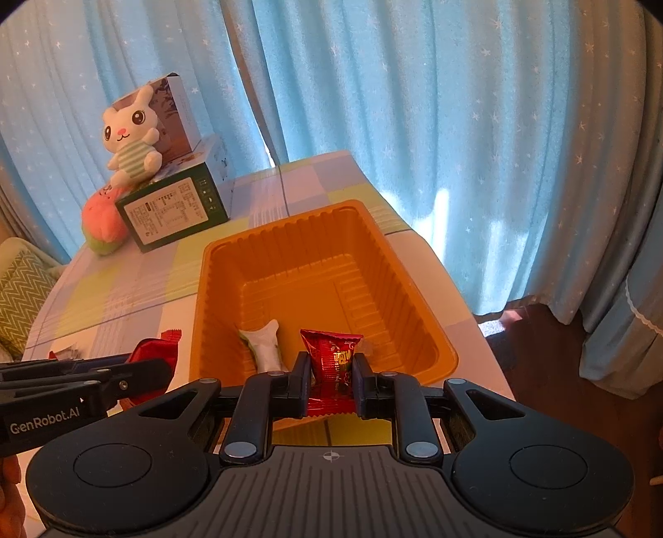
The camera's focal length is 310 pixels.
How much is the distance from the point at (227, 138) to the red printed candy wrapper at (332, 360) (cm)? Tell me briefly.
Looks like 73 cm.
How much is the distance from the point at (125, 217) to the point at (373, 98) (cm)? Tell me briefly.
Looks like 62 cm.
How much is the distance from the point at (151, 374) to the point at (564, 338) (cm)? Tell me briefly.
Looks like 138 cm.
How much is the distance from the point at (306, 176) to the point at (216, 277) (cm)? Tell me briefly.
Looks like 37 cm.
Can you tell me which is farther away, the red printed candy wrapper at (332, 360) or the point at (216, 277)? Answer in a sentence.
I'd go with the point at (216, 277).
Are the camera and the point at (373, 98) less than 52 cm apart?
No.
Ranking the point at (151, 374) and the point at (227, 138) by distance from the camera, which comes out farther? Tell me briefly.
The point at (227, 138), by depth.
